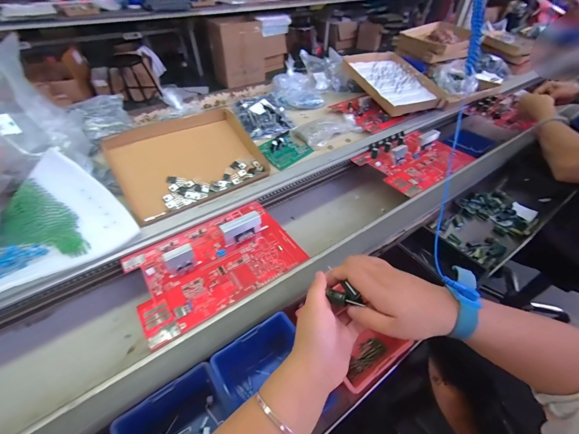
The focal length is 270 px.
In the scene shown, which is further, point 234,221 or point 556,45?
point 556,45

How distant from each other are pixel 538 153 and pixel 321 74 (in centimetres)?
73.1

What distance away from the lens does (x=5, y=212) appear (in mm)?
518

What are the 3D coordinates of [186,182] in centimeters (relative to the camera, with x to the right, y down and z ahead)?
(-23.6, -7.9, 61.8)

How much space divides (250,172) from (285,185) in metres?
0.093

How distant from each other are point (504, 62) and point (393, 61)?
682 millimetres

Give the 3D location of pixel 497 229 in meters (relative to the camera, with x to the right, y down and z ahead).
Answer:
(0.479, 0.029, 0.621)

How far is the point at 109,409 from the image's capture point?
32.9 cm

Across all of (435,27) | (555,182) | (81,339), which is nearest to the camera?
(81,339)

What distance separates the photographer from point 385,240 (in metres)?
0.524

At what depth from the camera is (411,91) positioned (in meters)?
0.931

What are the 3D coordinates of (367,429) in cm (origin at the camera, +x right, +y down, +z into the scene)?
(18.5, 50.0, 63.4)

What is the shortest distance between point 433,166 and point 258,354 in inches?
24.83

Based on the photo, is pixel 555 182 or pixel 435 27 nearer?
pixel 555 182

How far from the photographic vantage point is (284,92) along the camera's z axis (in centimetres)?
92.7

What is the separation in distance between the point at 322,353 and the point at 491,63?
65.74 inches

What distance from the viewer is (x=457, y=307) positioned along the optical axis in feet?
0.890

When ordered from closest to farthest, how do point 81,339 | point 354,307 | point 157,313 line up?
1. point 354,307
2. point 157,313
3. point 81,339

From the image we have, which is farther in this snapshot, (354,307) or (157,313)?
(157,313)

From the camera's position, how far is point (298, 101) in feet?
3.008

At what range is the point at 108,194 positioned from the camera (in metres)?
0.518

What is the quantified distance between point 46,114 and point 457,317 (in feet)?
2.588

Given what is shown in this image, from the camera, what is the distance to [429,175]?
2.269ft
